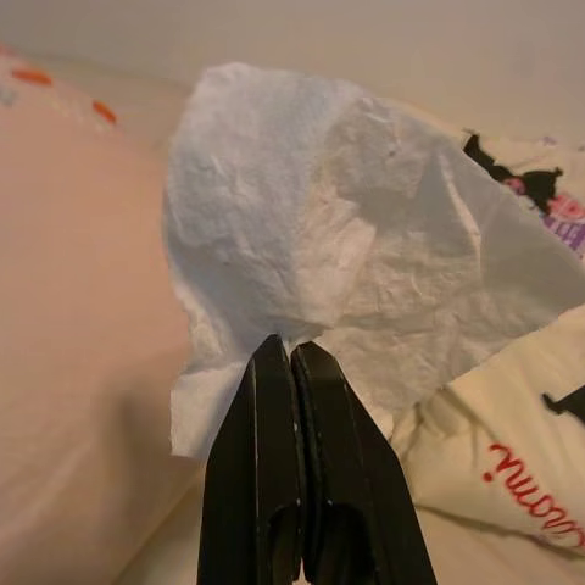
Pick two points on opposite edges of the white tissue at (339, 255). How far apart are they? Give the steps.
Actual size ≈ 8.7 cm
Edge pixels: (169, 262), (565, 248)
Size in the image = √((565 - 169)² + (262 - 248)²) = 396 px
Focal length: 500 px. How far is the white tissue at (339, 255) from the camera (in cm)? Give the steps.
Depth = focal length · actual size / size in the image = 500 · 8.7 / 396 = 11.0 cm
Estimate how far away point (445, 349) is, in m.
0.124
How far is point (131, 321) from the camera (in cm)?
28.5
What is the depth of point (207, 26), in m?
0.826
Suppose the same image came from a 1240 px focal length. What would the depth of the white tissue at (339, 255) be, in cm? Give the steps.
Depth = focal length · actual size / size in the image = 1240 · 8.7 / 396 = 27.2 cm
